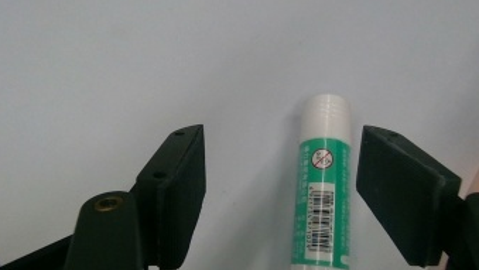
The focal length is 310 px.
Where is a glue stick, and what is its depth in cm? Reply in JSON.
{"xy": [320, 233], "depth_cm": 12.6}
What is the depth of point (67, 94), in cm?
16.8
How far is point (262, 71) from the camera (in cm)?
18.6
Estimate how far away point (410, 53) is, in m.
0.20
